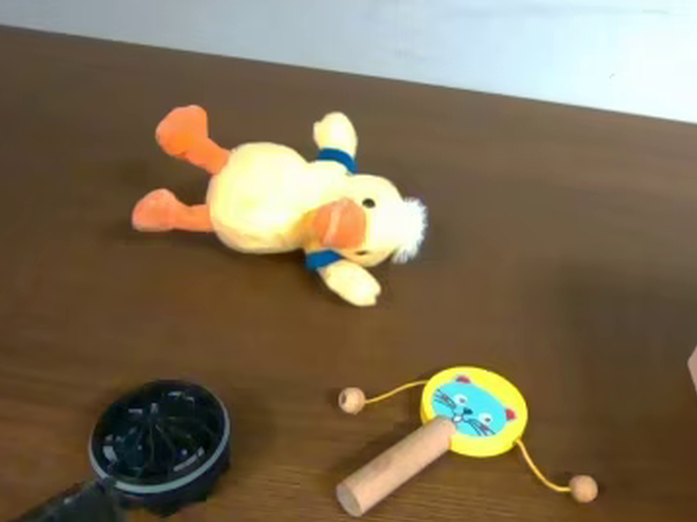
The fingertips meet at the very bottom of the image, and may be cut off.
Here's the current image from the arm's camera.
| distance from fingertips to the yellow plush duck | 26.4 centimeters |
| gripper tip distance to the wooden handle | 16.1 centimeters |
